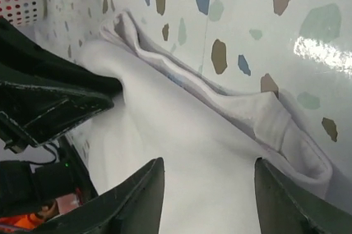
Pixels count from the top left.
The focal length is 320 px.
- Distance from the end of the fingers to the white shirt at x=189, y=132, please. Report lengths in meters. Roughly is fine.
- about 0.05 m
